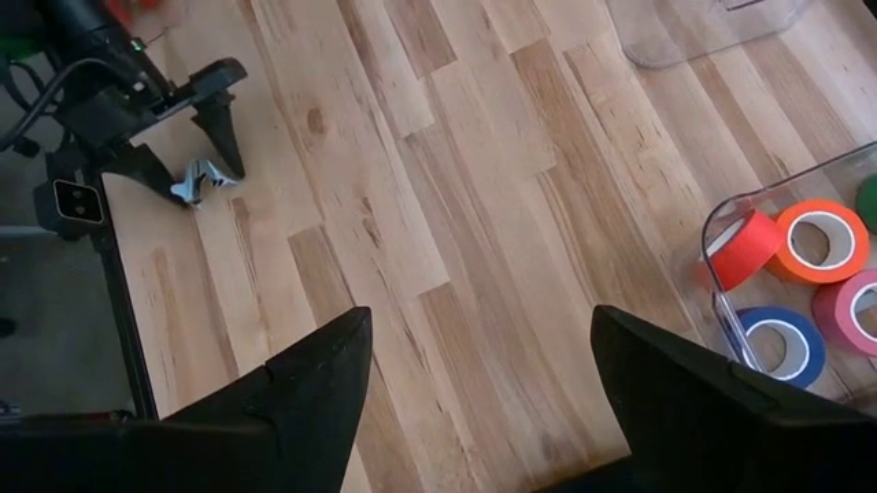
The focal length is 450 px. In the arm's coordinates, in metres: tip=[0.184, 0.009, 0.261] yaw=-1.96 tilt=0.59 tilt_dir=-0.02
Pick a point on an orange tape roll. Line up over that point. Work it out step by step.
Orange tape roll: at (820, 212)
Spot straight below the gripper: (536, 328)
Offset right in the picture: about 0.208 m
Offset up in the picture: about 0.081 m
Picture right, in the arm's axes = (cos(yaw), sin(yaw)) = (cos(-1.96), sin(-1.96)) = (-0.379, -0.925)
Picture up, in the arm's axes = (-sin(yaw), cos(yaw)) = (0.925, -0.379)
Move = offset right * picture right + offset up * picture up = 0.208 * (-0.379, -0.925) + 0.081 * (0.925, -0.379) = (-0.004, -0.223) m
New position = tip + move = (0.184, 0.009) + (-0.004, -0.223) = (0.180, -0.214) m
Distance to move = sqrt((-0.004)^2 + (-0.223)^2) = 0.223 m
Lined up before the move (within 0.02 m)? 0.223 >= 0.02, so no
